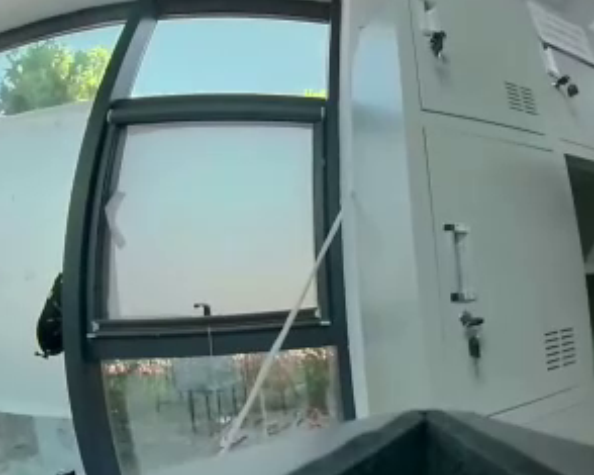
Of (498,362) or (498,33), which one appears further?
(498,33)

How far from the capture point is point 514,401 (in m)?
0.306

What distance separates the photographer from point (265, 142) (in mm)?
1189

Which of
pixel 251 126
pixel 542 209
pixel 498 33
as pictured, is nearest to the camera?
pixel 542 209

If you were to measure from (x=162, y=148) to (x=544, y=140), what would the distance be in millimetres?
1233

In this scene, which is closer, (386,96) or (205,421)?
(386,96)

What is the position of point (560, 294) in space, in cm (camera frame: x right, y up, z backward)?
(39.1, -8.4, -34.0)

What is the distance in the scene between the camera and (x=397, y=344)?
421mm

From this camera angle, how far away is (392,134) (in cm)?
44.5

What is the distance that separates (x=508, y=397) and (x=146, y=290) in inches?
43.83

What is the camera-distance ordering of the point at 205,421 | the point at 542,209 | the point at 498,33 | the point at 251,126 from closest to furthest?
the point at 542,209 → the point at 498,33 → the point at 205,421 → the point at 251,126

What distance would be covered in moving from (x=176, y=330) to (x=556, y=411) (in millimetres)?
1053

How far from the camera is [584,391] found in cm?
29.9

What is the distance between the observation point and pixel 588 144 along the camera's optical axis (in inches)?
16.03

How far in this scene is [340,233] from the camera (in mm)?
1044

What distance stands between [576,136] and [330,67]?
1.027m

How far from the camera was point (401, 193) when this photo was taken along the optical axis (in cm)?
40.6

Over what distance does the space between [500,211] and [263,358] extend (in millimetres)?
899

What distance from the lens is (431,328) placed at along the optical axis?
33.6 centimetres

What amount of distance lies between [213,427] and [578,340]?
3.676ft

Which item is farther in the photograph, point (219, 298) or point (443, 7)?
point (219, 298)

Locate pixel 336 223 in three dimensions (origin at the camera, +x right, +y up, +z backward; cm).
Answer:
(10.0, 3.8, -80.4)

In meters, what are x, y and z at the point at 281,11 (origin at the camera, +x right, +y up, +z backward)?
(-0.144, 1.063, -1.357)
